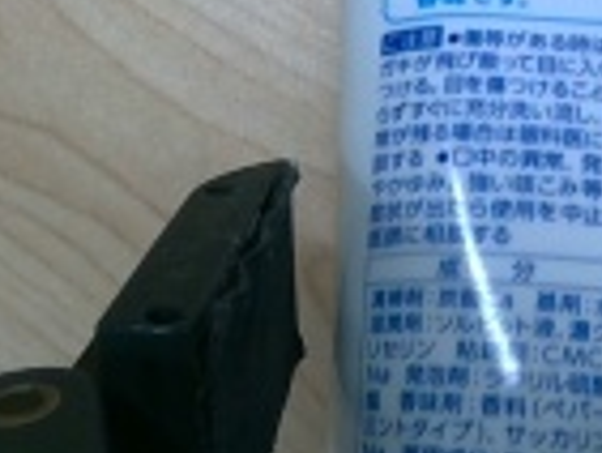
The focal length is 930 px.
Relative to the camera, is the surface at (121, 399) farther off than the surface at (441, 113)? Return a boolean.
false
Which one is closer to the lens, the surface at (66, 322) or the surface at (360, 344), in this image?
The surface at (360, 344) is nearer the lens.
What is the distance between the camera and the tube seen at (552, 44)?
9.3 cm.
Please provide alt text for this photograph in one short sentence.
A black gripper finger beside a white tube with blue Japanese text on a light wood-grain surface.
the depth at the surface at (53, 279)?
Close to 12.8 cm.
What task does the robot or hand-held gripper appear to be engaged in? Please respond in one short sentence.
The gripper appears to be approaching a tube of toothpaste, possibly to grasp it.
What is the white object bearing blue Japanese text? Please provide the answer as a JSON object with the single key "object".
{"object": "toothpaste tube"}
